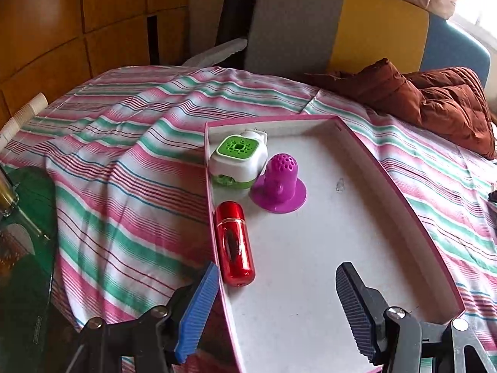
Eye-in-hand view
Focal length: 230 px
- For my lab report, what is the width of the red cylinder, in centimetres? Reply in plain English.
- 2.5 cm, roughly.
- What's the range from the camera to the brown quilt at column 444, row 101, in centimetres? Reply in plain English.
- It's 40.8 cm away.
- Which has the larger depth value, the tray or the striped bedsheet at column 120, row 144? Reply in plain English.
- The striped bedsheet is the farther one.
